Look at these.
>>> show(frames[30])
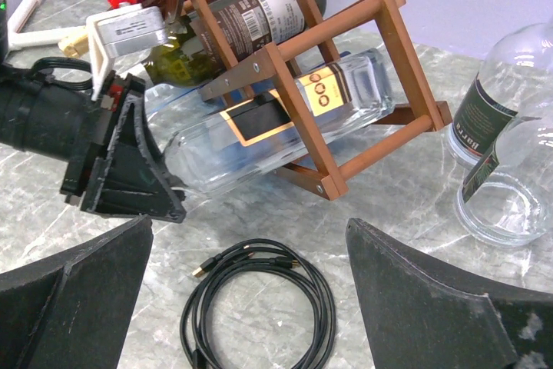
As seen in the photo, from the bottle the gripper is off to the left.
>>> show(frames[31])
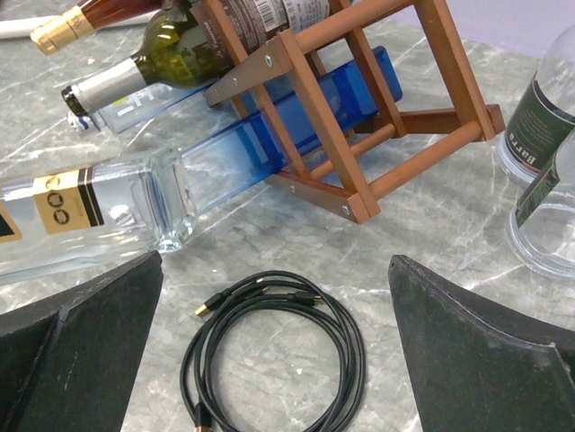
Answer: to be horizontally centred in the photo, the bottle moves right.
